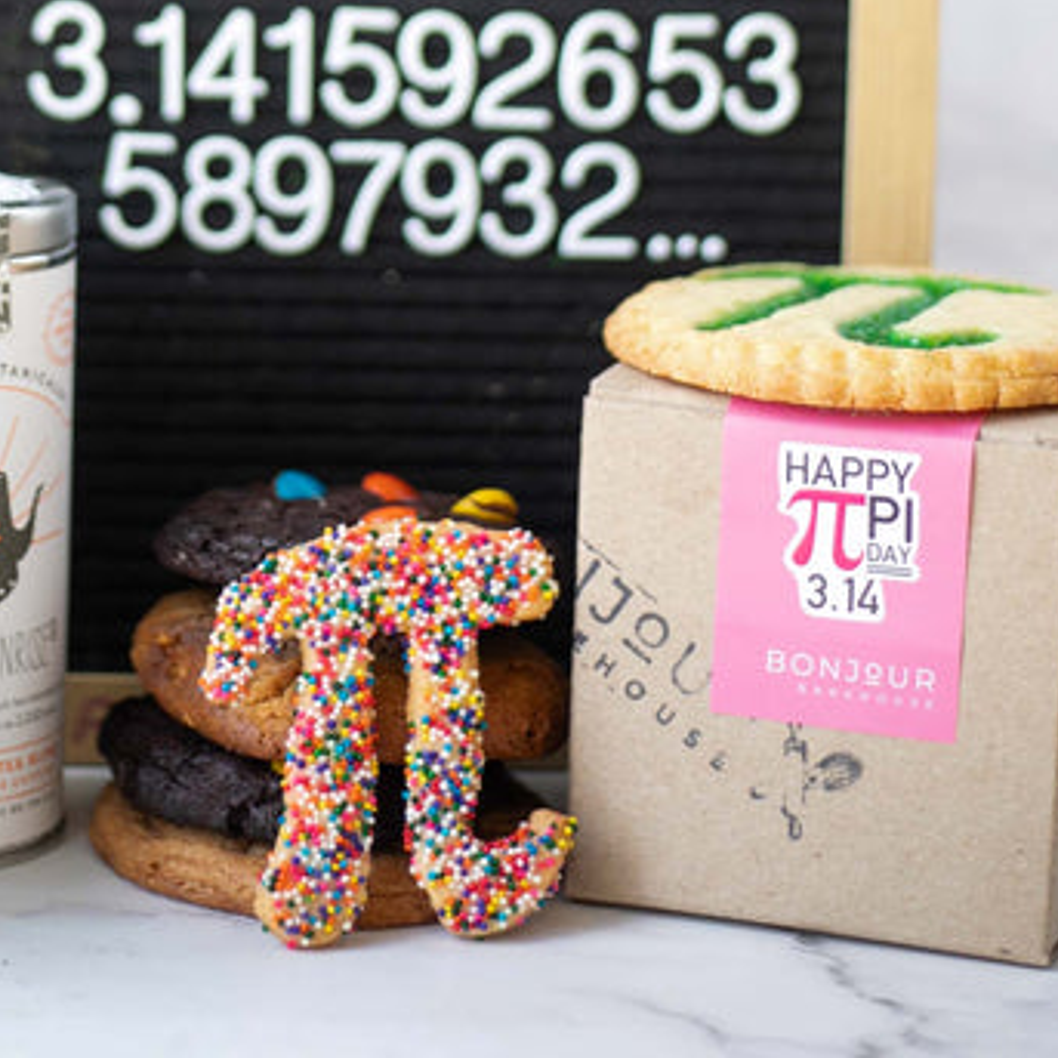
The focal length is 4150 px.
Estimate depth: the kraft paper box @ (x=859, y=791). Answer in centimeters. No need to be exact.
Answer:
80 centimeters
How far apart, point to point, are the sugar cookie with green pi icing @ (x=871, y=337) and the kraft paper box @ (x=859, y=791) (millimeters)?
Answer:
87 millimeters
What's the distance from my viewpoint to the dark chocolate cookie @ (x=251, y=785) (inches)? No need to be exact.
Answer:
32 inches
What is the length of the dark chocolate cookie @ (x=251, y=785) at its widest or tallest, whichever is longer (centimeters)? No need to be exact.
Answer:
8 centimeters
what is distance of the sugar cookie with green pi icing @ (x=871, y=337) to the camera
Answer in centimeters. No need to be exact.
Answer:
80 centimeters
